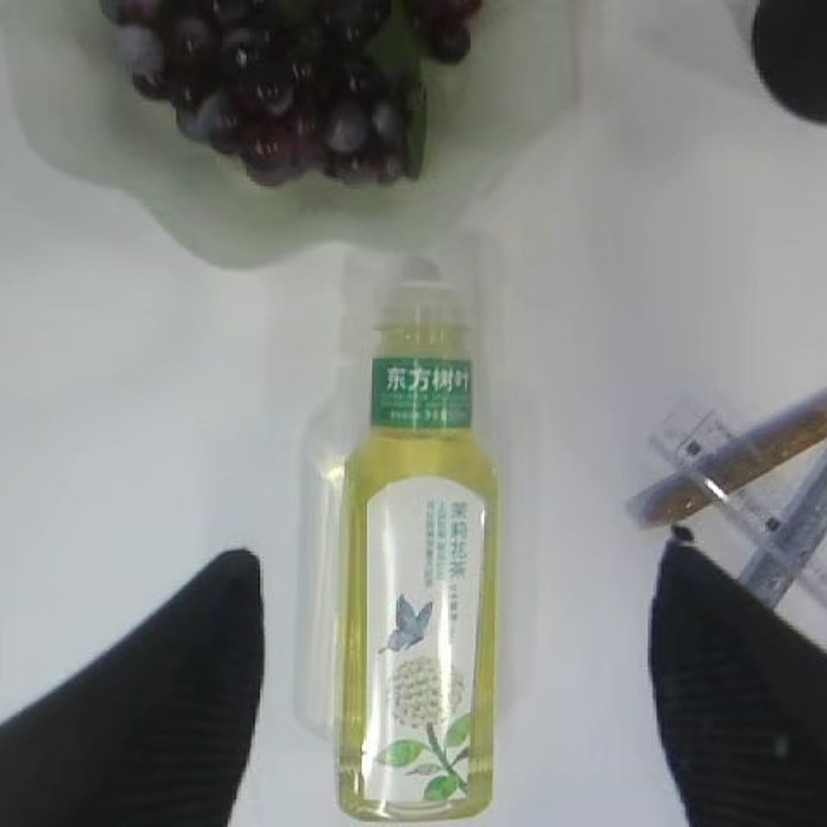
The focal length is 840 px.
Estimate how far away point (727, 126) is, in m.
0.394
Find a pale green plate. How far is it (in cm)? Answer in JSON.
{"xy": [88, 124], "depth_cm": 32.0}
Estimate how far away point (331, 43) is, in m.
0.315
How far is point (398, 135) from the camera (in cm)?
32.7
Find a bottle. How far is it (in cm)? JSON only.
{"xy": [417, 633], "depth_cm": 30.8}
